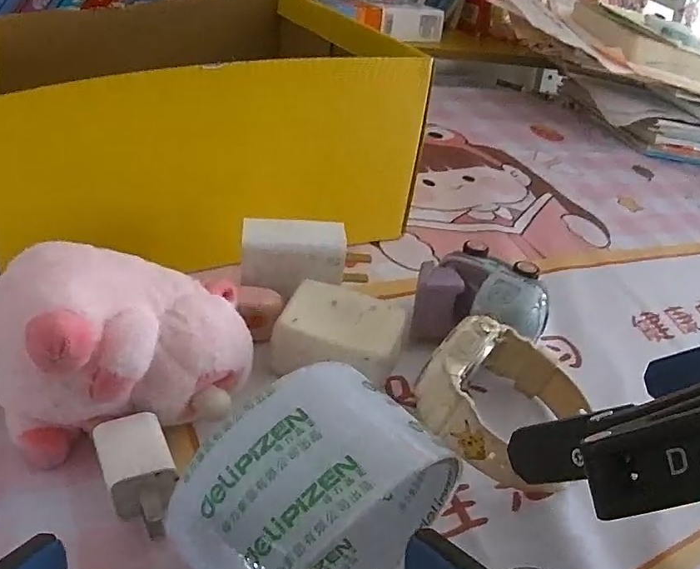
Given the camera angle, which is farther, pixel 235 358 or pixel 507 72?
pixel 507 72

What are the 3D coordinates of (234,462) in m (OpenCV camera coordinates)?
(-0.029, 0.045, 0.151)

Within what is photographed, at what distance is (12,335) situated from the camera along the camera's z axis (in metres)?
0.187

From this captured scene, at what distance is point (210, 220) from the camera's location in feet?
1.046

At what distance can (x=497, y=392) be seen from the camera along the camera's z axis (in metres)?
0.294

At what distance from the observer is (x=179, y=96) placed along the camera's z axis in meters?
0.271

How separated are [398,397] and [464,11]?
2.111 ft

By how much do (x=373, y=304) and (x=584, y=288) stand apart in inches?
6.74

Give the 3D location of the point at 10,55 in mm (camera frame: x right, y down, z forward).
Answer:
(-238, -180, 388)

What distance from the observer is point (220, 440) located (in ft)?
0.510

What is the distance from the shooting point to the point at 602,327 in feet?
1.161

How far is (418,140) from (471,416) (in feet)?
0.581

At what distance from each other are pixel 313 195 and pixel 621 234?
0.261 metres

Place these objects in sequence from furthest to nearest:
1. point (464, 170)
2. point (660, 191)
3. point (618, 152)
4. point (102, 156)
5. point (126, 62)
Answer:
1. point (618, 152)
2. point (660, 191)
3. point (464, 170)
4. point (126, 62)
5. point (102, 156)

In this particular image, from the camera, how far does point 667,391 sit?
0.774 ft

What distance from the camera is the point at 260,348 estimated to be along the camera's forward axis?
0.292 m

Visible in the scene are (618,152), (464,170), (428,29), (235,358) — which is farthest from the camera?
(428,29)

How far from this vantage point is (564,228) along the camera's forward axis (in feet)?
1.461

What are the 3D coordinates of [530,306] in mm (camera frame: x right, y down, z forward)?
(86, 8, 287)

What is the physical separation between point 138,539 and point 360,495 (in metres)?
0.109

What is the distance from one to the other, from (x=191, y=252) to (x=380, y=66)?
0.463 feet

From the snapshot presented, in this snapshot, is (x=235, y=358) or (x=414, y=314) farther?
(x=414, y=314)

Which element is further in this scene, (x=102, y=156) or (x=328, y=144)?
(x=328, y=144)
